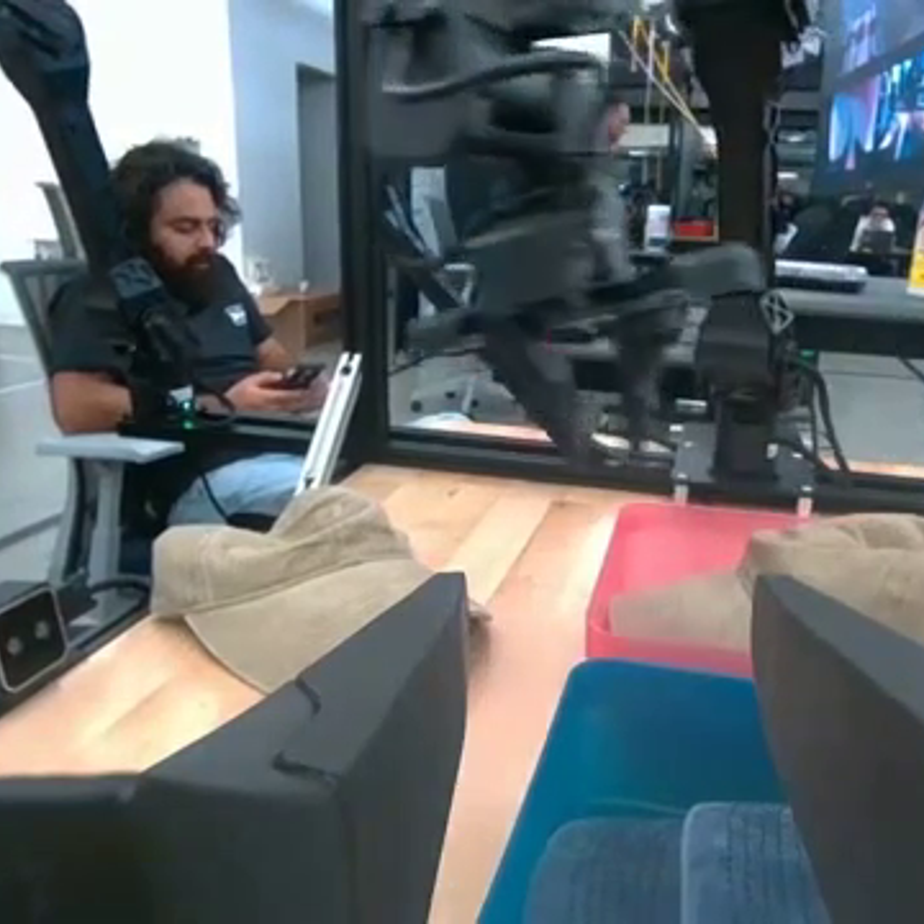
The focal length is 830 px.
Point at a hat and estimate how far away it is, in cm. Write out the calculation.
Pixel: (275, 591)
Edge pixels: (192, 631), (373, 500)
Span in pixels = √((373 − 192)² + (631 − 500)²) = 223 px
Actual span ≈ 13.1 cm
Distance from the camera = focal length × actual span / span in pixels = 830 × 13.1 / 223 = 48.8 cm
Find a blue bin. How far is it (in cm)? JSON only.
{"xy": [658, 748], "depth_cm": 36.4}
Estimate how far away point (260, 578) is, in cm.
48.8
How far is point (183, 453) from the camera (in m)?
0.90
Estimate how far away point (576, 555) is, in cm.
63.7
